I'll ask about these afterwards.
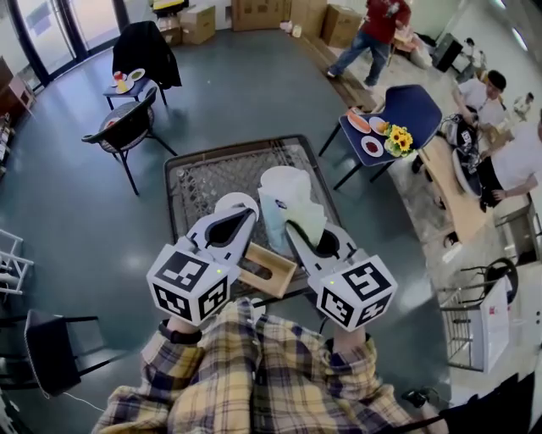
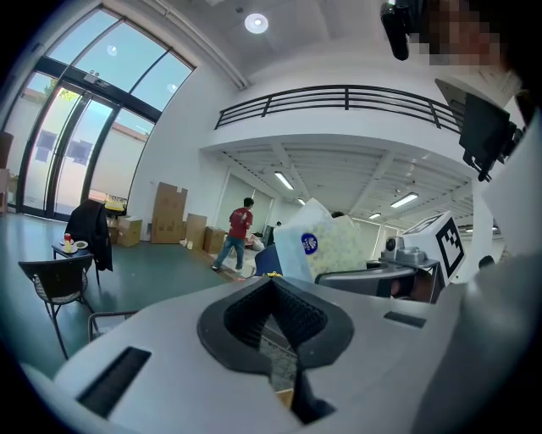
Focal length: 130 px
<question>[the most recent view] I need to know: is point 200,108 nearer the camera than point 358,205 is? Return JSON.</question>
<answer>{"value": true}</answer>
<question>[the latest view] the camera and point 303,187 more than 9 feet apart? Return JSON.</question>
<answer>{"value": true}</answer>
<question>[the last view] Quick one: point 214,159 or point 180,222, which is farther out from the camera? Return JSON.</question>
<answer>{"value": "point 214,159"}</answer>
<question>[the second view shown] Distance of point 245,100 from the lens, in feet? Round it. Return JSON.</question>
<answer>{"value_ft": 9}</answer>
